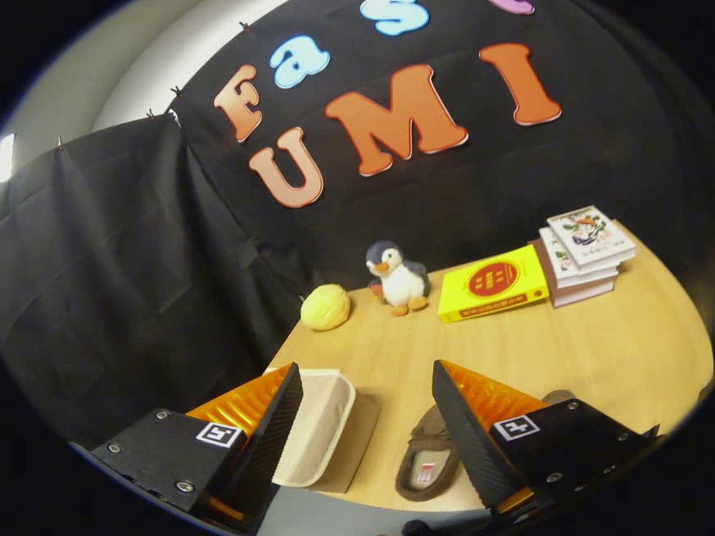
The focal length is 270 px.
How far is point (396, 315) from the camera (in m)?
0.743
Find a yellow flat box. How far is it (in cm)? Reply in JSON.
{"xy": [493, 283], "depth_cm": 59.6}
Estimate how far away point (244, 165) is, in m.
1.006
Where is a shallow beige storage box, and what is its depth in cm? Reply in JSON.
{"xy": [321, 425], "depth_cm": 32.0}
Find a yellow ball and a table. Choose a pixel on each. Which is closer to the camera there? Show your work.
Yellow ball: pixel (325, 306), depth ≈ 81.2 cm
Table: pixel (567, 352), depth ≈ 36.6 cm
Compare the depths: 36.6 < 81.2
Closer: table
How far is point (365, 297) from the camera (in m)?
0.907
